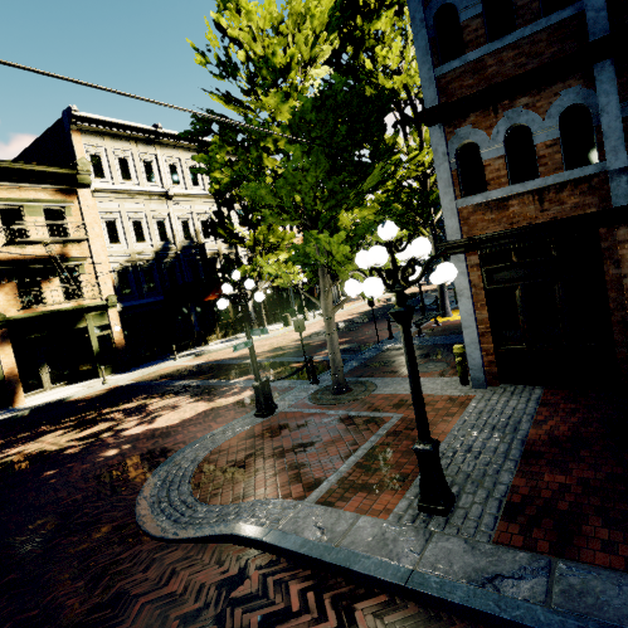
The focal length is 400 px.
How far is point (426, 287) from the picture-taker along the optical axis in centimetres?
4004

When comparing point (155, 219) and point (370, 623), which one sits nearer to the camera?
point (370, 623)

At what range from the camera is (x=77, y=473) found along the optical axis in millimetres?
9368

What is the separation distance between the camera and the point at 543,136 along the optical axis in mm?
7533

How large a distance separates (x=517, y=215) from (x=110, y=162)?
2311 centimetres

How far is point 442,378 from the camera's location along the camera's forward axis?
10334mm

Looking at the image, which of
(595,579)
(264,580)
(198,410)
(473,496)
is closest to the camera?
(595,579)

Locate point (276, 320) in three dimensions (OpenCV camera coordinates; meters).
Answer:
(-2.96, 0.47, 32.19)

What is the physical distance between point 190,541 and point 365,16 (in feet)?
59.8

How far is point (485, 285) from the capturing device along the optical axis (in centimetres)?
883

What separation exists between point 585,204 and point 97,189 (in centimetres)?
2335

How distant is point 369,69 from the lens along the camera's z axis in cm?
1509

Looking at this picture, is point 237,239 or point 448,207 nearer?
point 448,207

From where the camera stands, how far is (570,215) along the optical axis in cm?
754

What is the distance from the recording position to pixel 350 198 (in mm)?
9702

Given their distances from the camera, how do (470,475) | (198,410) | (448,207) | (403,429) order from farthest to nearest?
(198,410)
(448,207)
(403,429)
(470,475)

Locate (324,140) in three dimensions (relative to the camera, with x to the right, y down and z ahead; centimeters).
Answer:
(24, -394, 900)

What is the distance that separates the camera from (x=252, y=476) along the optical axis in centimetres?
730

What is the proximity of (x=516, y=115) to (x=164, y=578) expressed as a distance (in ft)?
31.6

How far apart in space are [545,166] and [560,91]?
1340 millimetres

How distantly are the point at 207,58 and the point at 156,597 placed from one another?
38.1 feet

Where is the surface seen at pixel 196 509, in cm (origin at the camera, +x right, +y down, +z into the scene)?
(-187, 313, 663)
